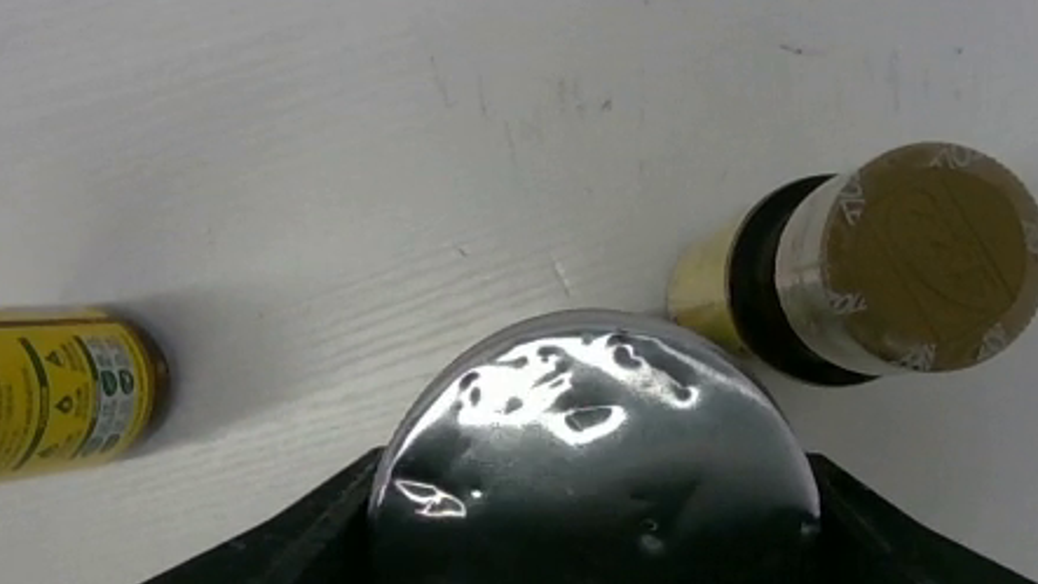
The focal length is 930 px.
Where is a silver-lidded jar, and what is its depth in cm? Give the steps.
Location: (593, 510)
Opposite edges: (369, 544), (816, 544)
Apparent size = 816 − 369 = 447 px
True size ≈ 5.4 cm
Distance = focal length × true size ÷ apparent size = 930 × 5.4 ÷ 447 = 11.2 cm
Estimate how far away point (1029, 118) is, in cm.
25.8
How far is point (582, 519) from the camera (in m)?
0.111
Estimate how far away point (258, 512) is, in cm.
25.8
